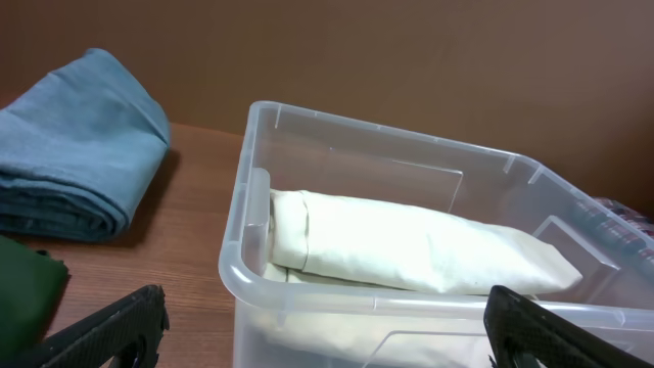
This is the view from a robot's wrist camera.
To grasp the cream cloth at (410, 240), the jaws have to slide right.
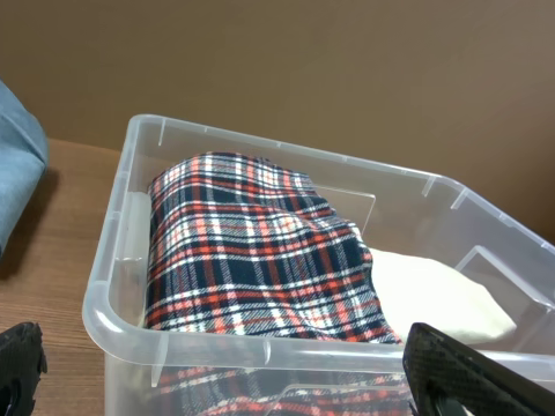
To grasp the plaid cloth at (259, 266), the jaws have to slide right.
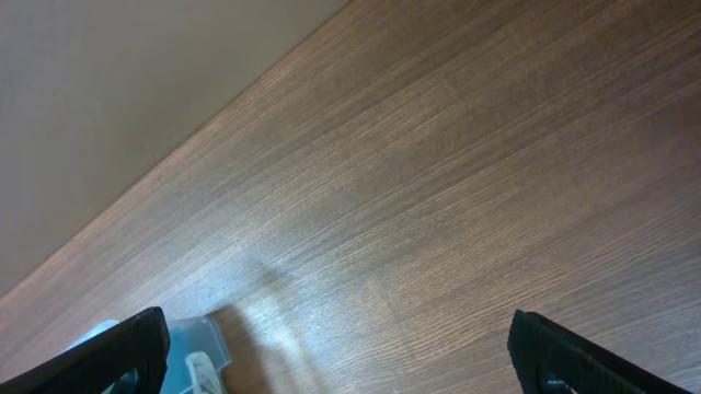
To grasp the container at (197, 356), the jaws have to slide left.
